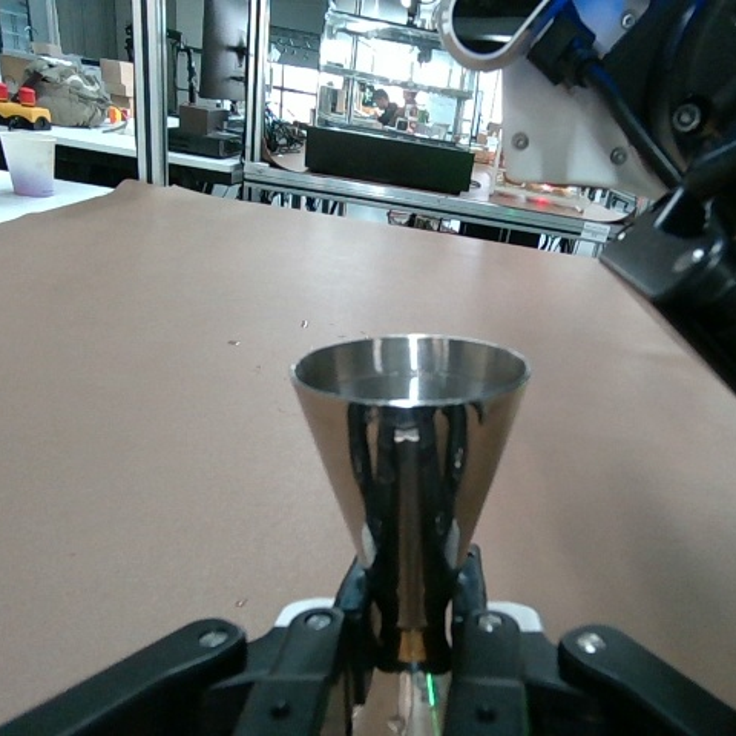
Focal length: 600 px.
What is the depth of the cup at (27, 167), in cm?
91.4
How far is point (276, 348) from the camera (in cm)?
53.1
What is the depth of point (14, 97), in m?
1.626
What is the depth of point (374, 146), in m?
1.668
